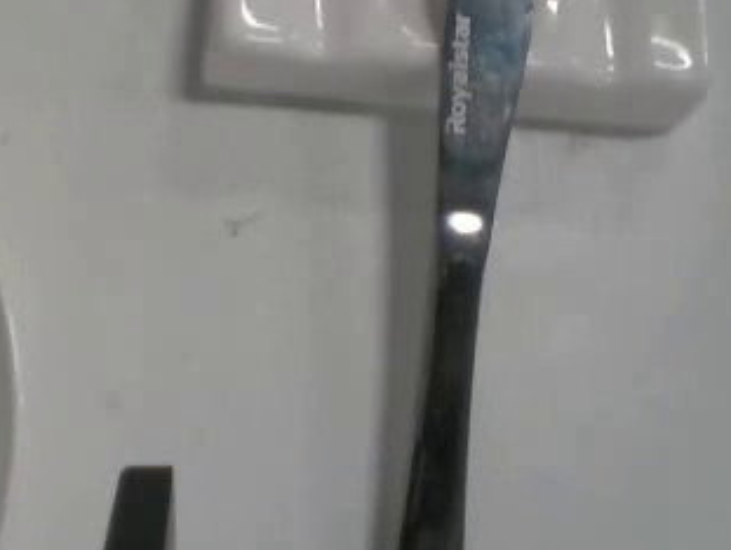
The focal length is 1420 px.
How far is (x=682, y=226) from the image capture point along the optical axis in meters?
0.315

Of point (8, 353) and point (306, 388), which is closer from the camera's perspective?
point (8, 353)

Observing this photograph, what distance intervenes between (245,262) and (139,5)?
0.197 feet

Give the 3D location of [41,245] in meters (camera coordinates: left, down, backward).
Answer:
(0.066, -0.006, -0.286)

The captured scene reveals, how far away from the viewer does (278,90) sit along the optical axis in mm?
298

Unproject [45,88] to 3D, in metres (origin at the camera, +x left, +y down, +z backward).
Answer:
(0.067, -0.039, -0.293)

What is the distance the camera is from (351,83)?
296mm

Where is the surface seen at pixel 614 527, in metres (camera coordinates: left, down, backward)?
(-0.050, 0.052, -0.298)

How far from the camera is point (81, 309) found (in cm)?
28.5

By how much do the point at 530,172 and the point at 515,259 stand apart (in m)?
0.020

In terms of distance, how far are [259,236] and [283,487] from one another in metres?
0.052

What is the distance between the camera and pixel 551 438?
0.299 m

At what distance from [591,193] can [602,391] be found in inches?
1.68

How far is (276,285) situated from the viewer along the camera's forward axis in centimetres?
29.5

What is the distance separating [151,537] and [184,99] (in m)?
0.162

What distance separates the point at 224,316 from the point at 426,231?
47 mm

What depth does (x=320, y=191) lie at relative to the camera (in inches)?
11.84

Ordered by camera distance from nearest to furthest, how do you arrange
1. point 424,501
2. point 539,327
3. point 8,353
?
point 8,353 < point 424,501 < point 539,327

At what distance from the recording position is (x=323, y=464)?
0.288 metres

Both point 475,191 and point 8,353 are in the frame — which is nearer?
point 8,353

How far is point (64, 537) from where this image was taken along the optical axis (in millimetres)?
275

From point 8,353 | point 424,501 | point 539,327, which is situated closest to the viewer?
point 8,353
